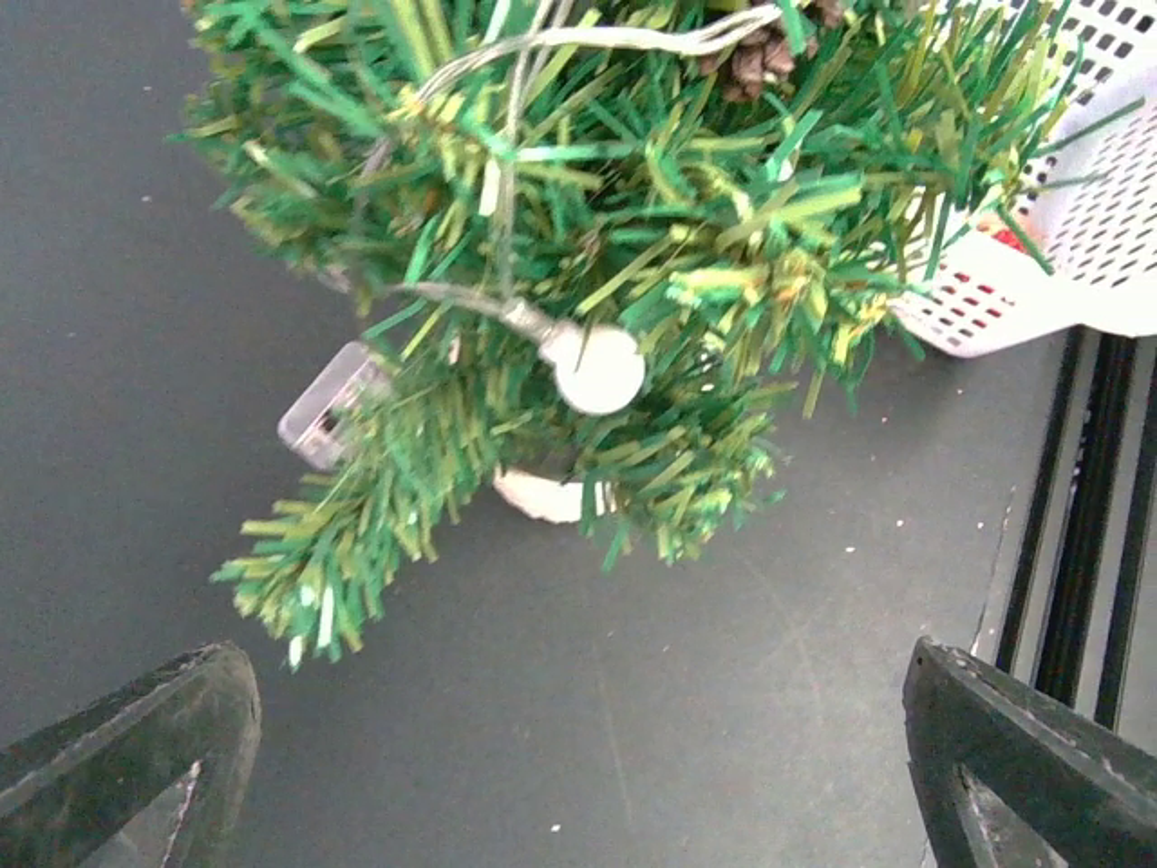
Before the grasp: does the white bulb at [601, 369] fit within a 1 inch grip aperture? yep
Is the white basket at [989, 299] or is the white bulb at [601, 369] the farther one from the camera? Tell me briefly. The more distant is the white basket.
